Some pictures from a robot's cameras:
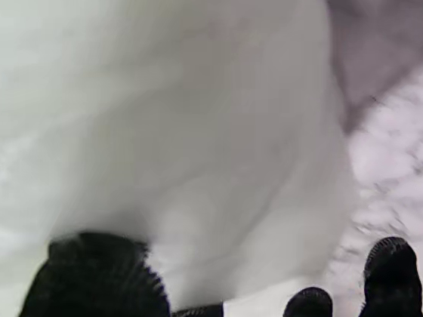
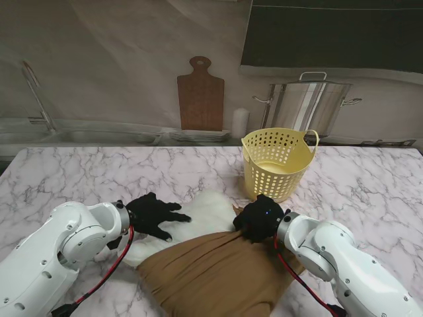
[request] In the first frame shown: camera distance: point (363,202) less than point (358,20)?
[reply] no
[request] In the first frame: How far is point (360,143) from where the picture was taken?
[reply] about 8.7 in
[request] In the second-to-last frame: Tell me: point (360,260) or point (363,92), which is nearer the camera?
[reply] point (363,92)
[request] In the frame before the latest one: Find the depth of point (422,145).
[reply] about 8.5 in
